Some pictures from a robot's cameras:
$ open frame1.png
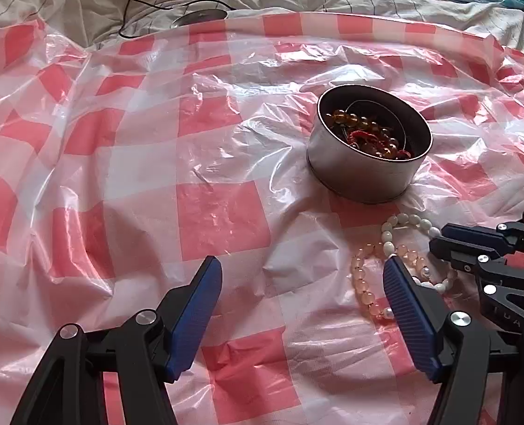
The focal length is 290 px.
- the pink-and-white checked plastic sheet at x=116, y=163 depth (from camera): 20.6 centimeters
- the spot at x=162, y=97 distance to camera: 26.1 centimeters
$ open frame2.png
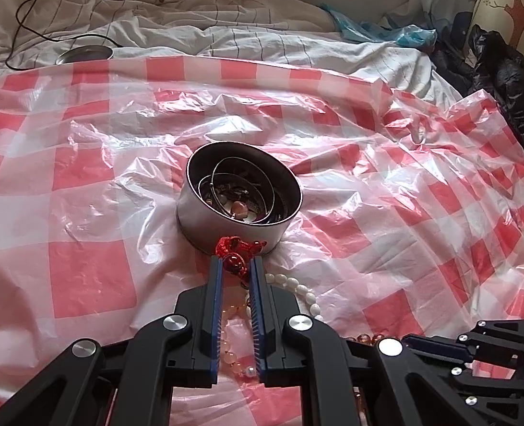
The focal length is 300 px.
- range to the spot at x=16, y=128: 23.4 centimeters
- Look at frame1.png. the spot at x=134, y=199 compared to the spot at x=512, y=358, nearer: The spot at x=512, y=358
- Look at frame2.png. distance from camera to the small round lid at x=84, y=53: 37.5 centimeters
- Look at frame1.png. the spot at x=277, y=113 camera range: 25.1 centimeters
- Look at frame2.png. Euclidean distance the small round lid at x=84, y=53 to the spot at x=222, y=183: 36.3 centimeters
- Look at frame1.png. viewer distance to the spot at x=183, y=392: 14.2 centimeters
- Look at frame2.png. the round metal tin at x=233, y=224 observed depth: 20.9 centimeters
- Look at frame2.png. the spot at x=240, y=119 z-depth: 35.2 centimeters
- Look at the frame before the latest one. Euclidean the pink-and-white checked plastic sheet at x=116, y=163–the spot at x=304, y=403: 21.0 centimeters
